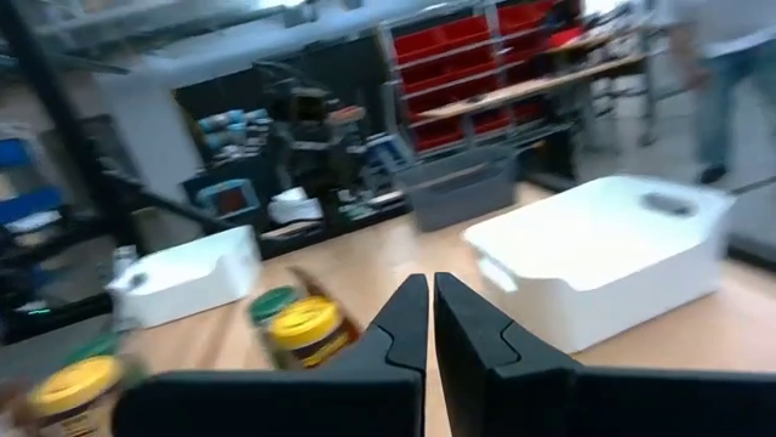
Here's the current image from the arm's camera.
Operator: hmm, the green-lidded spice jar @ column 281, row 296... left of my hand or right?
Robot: left
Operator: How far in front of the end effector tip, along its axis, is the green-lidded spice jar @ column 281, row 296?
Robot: 183 mm
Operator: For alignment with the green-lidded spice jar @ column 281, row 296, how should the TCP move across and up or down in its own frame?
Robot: 99 mm left and 115 mm down
